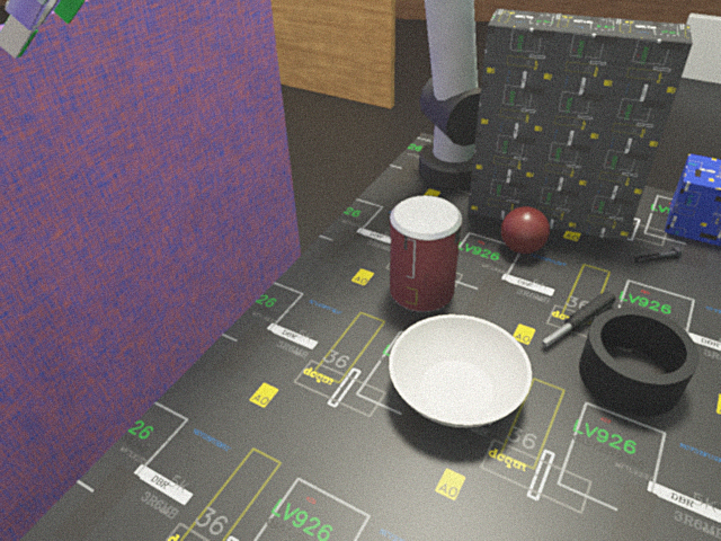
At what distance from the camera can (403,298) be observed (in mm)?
661

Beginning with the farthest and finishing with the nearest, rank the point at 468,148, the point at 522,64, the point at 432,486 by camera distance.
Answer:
the point at 468,148
the point at 522,64
the point at 432,486

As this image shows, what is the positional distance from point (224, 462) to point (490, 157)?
1.539 feet

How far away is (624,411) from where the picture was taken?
0.560 metres

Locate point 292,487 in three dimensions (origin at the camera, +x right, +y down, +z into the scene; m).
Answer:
(-0.058, 0.186, 0.514)

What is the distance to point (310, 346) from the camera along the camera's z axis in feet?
2.086

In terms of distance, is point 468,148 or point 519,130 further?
point 468,148

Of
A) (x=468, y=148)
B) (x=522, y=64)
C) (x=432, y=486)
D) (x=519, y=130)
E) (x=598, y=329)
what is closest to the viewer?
(x=432, y=486)

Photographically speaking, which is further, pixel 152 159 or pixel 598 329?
pixel 152 159

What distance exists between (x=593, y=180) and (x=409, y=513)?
17.63 inches

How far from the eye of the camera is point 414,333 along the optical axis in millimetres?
600

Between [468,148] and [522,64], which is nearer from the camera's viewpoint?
[522,64]

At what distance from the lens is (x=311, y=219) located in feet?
6.427

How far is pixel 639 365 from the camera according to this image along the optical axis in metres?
0.604

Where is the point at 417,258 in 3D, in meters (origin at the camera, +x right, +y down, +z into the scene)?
(0.058, -0.012, 0.616)

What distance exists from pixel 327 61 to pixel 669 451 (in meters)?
2.320

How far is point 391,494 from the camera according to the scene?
1.664 ft

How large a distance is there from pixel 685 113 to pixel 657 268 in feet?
6.821

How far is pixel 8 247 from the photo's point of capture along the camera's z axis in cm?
71.5

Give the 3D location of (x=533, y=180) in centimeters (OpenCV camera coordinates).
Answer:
(21.4, -11.1, 74.4)

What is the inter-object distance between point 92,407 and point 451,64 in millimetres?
722

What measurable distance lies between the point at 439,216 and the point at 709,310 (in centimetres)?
32.0

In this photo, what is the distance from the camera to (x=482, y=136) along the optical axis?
0.730 m
